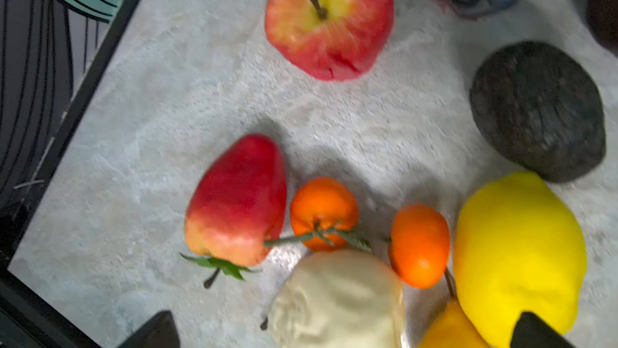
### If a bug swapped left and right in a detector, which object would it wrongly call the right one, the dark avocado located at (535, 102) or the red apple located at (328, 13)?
The red apple

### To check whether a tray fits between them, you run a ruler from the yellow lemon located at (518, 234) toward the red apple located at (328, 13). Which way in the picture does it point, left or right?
Left

